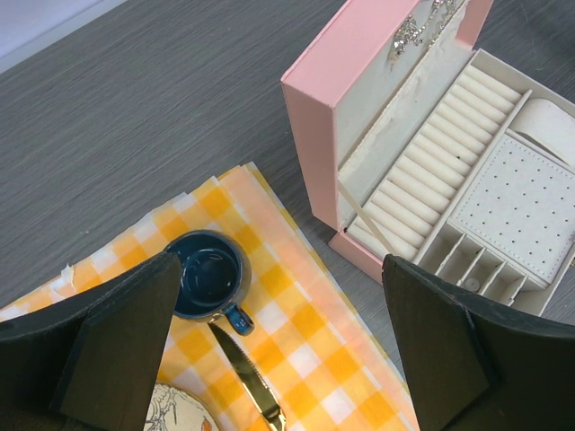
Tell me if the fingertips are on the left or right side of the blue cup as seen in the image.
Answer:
right
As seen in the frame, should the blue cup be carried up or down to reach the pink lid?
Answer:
up
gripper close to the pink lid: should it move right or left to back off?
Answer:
left
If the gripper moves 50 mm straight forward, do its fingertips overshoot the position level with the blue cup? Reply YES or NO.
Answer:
NO.
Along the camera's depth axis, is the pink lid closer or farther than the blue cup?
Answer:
closer
